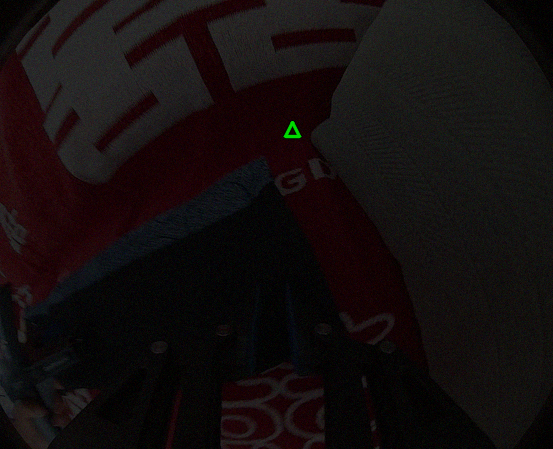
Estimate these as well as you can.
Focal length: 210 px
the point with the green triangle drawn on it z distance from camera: 18.2 cm
